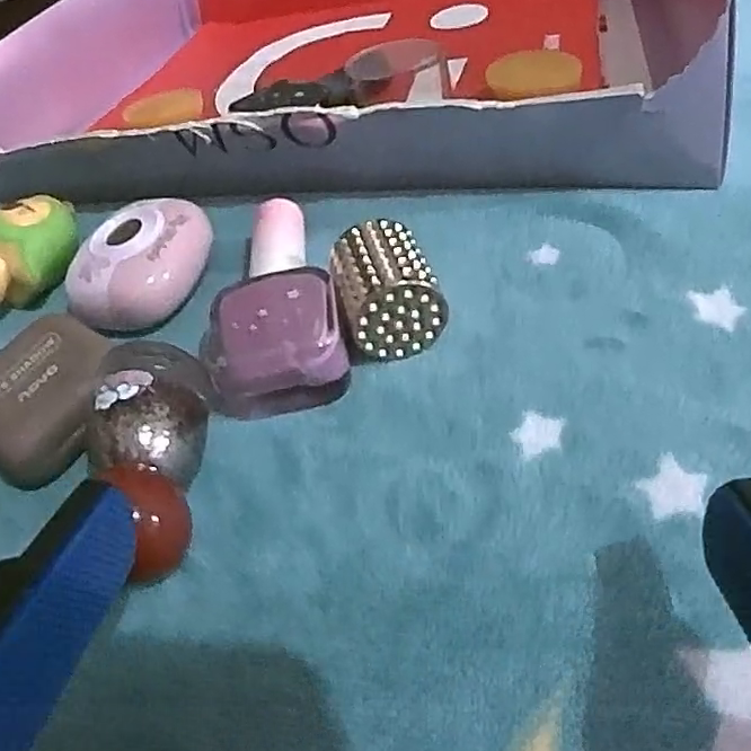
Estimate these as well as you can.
**Question:** To have a horizontal scan of the image reach the red ball at 158,526 only after the purple nail polish bottle at 279,334, should it begin at the right or left edge?
**Answer:** right

**Question:** From the camera's view, which side of the yellow-green duck toy at 15,249 should you push, right or left, to slide it toward the glitter bottle at 149,414?
**Answer:** left

**Question:** Splitting the image down the middle and listing items per half, on which half's list, left or right, does the red ball at 158,526 appear?
**Answer:** left

**Question:** When shrinking the frame from the left edge only, which survives the crop longest, the yellow-green duck toy at 15,249 or the purple nail polish bottle at 279,334?
**Answer:** the purple nail polish bottle

